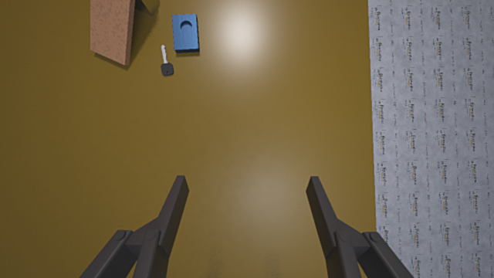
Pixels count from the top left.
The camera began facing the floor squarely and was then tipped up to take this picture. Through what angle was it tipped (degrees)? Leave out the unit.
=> 2
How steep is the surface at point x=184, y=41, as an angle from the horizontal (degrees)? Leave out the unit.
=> 0
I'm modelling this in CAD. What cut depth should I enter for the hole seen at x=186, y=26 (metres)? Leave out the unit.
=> 0.006
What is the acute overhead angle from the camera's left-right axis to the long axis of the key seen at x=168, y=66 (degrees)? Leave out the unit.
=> 80
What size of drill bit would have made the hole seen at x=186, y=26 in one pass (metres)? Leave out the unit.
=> 0.021
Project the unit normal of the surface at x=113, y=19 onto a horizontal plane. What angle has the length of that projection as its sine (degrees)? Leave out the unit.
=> 28
